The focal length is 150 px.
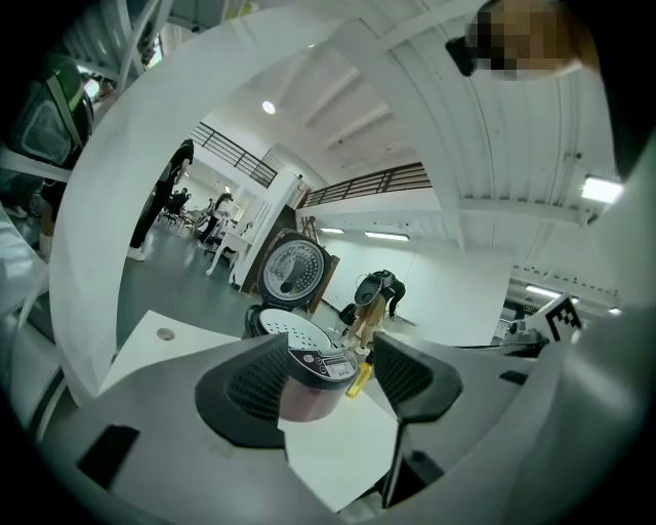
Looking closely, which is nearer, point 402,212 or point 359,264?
point 402,212

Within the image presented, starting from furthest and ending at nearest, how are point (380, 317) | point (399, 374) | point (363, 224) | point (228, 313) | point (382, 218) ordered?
point (363, 224) > point (382, 218) > point (380, 317) > point (228, 313) > point (399, 374)

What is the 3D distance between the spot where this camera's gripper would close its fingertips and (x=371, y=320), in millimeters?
2175

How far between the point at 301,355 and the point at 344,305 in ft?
12.476

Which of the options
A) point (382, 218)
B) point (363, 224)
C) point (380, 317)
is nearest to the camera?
point (380, 317)

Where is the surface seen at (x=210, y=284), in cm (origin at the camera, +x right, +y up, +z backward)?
(-171.7, -34.9, -185.1)

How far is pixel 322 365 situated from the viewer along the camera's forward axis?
28.0 cm

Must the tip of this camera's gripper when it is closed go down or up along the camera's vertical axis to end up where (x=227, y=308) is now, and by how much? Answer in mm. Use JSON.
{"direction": "down", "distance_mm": 533}

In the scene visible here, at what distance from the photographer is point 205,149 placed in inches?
138.54

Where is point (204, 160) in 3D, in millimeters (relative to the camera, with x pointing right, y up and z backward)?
(-4118, 3238, -3627)

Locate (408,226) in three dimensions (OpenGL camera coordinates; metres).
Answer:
(1.697, 0.751, -3.157)

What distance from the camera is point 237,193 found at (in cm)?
455.4

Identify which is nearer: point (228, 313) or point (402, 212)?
point (228, 313)

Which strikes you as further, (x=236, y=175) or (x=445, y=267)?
(x=236, y=175)

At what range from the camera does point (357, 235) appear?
179.99 inches

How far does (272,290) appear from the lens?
0.502 meters

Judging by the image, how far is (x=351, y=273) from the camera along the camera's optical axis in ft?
13.660

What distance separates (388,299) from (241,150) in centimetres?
628.6

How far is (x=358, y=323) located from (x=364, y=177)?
11.824 feet

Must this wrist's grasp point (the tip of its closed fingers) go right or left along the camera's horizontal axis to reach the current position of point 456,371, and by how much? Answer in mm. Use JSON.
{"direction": "right", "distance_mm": 37}

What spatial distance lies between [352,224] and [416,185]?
2132mm

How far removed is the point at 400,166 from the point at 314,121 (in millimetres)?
3799

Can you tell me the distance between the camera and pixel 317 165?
18.755ft

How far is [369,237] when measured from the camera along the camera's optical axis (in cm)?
425.8

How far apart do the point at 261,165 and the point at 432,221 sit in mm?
5759

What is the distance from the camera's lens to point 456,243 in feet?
8.634

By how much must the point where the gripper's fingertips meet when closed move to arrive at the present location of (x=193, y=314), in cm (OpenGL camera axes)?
(-134.0, -47.0, -103.6)
